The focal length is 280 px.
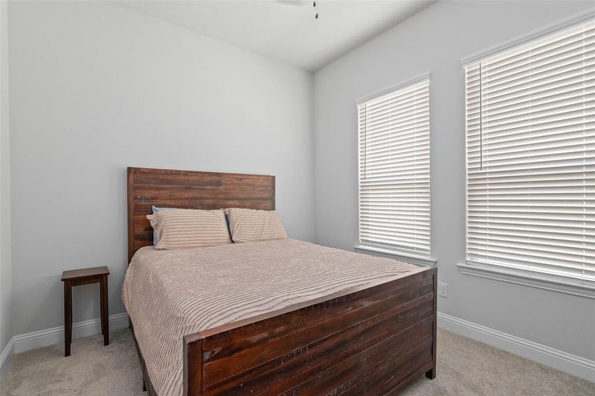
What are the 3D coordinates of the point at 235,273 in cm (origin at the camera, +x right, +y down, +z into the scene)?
(-34, 42, 155)

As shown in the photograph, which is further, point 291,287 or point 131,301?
point 131,301

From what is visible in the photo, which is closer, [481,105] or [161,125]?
[481,105]

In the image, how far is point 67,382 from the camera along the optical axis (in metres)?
1.69

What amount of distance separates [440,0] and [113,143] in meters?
3.10

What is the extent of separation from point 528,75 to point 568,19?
343 mm

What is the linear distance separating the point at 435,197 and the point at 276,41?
2331 mm

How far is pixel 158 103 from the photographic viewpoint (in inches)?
105

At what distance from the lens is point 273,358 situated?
1.00 meters

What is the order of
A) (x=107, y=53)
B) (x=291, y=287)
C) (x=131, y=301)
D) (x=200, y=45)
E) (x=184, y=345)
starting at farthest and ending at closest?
1. (x=200, y=45)
2. (x=107, y=53)
3. (x=131, y=301)
4. (x=291, y=287)
5. (x=184, y=345)

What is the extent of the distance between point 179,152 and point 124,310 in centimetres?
153

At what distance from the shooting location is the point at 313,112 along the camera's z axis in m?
3.88

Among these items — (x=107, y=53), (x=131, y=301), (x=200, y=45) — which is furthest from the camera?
(x=200, y=45)

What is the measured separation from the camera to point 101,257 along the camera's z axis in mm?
2379

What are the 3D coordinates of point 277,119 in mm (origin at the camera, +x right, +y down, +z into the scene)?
(-253, -985, 3521)

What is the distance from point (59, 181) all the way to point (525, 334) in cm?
364

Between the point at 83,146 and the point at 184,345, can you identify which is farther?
the point at 83,146

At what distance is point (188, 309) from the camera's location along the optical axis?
1.10 m

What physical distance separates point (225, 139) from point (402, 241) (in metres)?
2.15

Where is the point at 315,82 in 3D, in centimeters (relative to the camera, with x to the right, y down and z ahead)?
(25, -159, 385)

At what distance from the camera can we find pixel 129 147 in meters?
2.53

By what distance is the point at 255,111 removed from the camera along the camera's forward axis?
10.9 feet

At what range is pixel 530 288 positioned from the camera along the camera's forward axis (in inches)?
75.7
